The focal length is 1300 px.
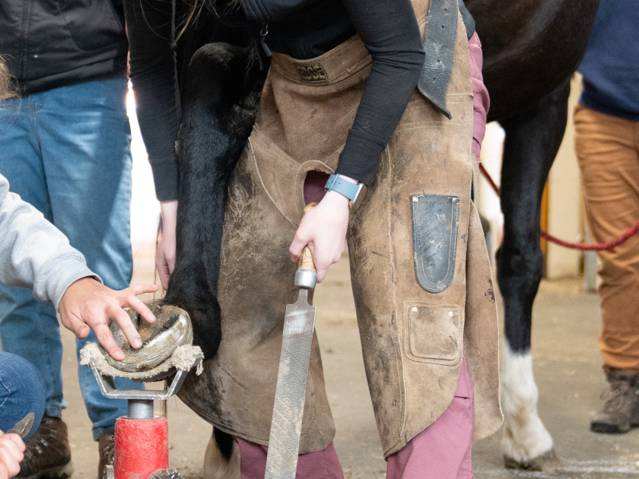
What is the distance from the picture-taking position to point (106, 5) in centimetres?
254

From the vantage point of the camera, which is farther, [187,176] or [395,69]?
[187,176]

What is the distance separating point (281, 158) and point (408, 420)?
440 millimetres

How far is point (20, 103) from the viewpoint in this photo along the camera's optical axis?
8.35 feet

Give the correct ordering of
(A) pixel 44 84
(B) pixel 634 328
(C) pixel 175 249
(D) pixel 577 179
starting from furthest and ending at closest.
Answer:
(D) pixel 577 179, (B) pixel 634 328, (A) pixel 44 84, (C) pixel 175 249

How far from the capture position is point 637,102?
3.51m

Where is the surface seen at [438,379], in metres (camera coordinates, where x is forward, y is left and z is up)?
(1.72, -0.15, -0.18)

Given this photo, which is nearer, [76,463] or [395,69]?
[395,69]

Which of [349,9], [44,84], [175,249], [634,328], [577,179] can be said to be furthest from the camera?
[577,179]

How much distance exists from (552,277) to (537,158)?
5.20 m

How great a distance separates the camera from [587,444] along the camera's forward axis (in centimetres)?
328

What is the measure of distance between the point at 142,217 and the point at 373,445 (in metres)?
8.87

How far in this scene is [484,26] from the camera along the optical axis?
2.63 metres

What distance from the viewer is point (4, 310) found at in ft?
8.64

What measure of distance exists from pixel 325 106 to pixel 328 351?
293 cm

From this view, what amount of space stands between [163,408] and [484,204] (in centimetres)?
762

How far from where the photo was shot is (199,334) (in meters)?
1.92

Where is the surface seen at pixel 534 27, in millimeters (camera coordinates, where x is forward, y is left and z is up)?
(2739, -440, 439)

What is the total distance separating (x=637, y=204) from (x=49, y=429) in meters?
1.78

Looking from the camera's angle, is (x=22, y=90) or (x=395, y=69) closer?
(x=395, y=69)

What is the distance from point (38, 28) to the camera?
98.7 inches

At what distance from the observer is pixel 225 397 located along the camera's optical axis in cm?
196

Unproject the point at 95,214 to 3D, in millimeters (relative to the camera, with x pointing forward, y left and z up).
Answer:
(2573, 447, 49)
